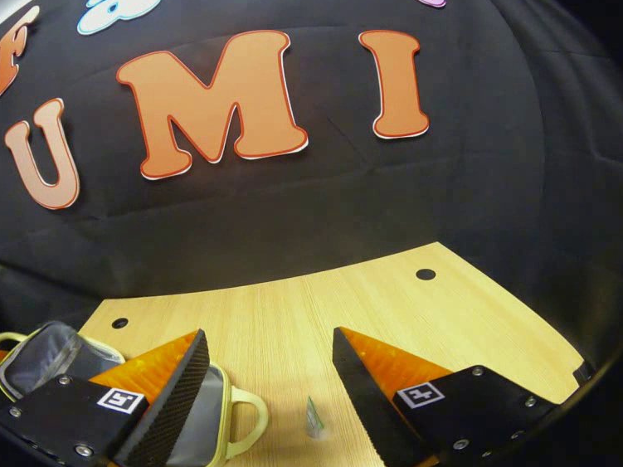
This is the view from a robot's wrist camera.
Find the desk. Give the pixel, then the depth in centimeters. (310, 317), 57.5 cm
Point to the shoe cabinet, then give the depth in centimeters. No shoe cabinet visible
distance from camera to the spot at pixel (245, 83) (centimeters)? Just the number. 42.3
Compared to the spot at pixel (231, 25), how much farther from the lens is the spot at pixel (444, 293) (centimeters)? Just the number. 23.0
